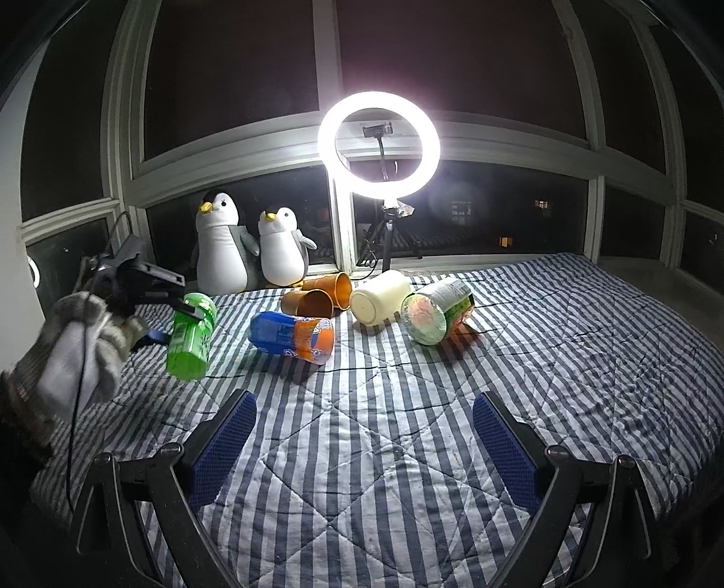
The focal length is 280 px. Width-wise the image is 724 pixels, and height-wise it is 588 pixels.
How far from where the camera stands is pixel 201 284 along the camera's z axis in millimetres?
686

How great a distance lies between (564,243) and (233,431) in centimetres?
110.2

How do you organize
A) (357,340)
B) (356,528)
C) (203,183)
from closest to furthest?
(356,528) < (357,340) < (203,183)

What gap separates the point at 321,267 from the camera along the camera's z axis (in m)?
0.817

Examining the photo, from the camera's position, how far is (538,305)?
1.643ft

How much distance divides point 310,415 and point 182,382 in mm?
235

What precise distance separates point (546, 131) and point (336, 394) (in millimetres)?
960

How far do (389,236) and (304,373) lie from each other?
0.425 m

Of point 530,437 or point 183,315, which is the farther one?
point 183,315

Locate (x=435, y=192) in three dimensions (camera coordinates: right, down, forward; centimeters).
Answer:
(20.6, -35.0, 73.9)

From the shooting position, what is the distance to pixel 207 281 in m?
0.675

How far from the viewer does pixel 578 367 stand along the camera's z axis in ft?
1.055

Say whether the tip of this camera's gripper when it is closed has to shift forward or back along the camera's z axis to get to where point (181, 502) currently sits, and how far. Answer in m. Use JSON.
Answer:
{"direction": "back", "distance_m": 0.083}

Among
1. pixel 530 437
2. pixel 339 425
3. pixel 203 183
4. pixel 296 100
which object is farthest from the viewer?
pixel 203 183

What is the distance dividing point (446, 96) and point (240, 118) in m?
0.586

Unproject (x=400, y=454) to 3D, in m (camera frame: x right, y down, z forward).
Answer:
(0.037, 0.141, 0.253)

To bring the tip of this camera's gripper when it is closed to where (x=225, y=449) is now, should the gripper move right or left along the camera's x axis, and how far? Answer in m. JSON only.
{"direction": "left", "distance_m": 0.051}

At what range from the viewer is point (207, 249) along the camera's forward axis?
0.649m

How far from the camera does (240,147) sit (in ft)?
1.990

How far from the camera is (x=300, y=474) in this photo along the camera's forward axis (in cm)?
23.5

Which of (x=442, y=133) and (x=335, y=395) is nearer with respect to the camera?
(x=335, y=395)

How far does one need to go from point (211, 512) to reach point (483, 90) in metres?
1.058

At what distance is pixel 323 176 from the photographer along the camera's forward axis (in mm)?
714

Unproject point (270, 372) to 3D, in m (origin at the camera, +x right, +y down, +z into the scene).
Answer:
(-0.137, 0.087, 0.389)

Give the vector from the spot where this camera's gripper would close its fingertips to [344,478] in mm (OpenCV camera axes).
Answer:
(-20, 120, 103)

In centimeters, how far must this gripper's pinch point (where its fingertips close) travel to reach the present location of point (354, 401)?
21.3

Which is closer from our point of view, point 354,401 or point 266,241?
point 354,401
